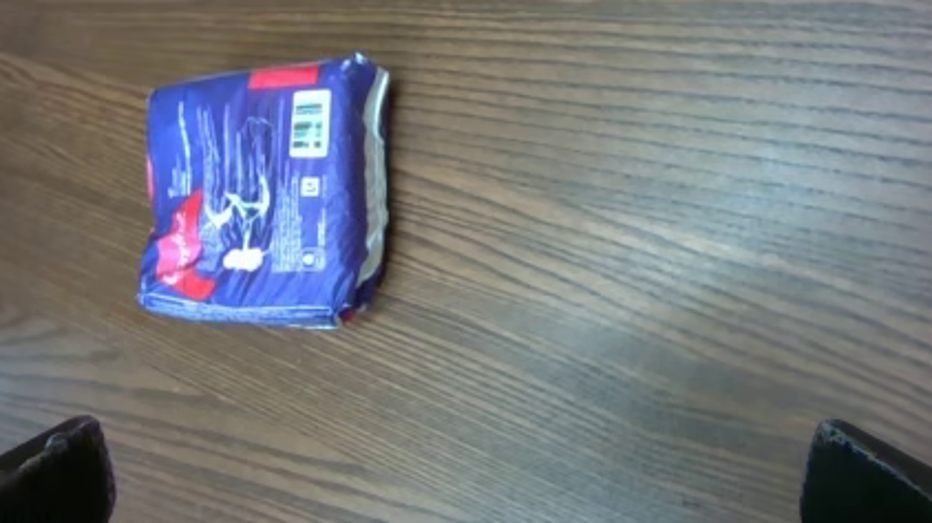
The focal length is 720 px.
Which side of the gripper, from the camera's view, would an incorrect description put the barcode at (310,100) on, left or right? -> right
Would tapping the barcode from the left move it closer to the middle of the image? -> yes
